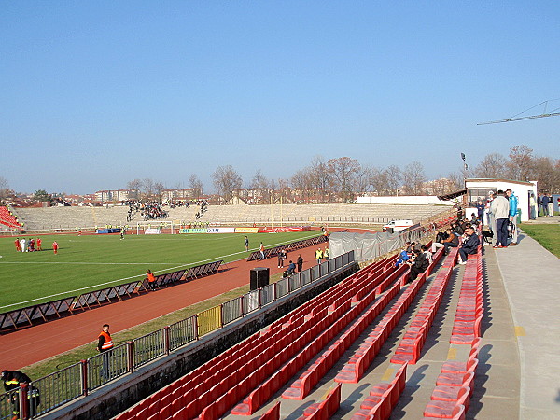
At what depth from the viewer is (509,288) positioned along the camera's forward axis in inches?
603

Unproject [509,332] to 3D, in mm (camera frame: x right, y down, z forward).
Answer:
(5124, 2745, 11375)

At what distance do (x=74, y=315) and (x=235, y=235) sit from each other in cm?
4481

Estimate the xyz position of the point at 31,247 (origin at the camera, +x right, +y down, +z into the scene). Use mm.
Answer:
(-25014, 3801, 51156)

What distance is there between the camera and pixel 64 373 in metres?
10.7

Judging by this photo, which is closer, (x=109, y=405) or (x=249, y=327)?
(x=109, y=405)

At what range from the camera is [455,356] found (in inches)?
391

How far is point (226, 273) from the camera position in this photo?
110ft

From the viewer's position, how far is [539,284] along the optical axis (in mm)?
15797

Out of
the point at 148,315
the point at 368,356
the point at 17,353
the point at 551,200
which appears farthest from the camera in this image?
the point at 551,200

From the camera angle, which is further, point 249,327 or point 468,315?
point 249,327

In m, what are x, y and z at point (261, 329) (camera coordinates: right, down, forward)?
(-0.61, 4.03, 17.09)

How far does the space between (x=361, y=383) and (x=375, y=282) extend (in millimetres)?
10885

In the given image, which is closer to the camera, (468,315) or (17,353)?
(468,315)

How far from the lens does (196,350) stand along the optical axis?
14.7m

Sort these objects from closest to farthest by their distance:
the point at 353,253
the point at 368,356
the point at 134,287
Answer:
the point at 368,356
the point at 134,287
the point at 353,253

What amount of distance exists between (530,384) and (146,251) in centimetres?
4313

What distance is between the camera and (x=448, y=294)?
646 inches

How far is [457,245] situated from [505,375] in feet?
61.4

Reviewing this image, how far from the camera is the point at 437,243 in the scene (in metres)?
26.3

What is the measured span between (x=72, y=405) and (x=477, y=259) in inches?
596

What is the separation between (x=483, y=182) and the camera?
44375mm

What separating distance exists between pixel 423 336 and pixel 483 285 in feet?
20.8
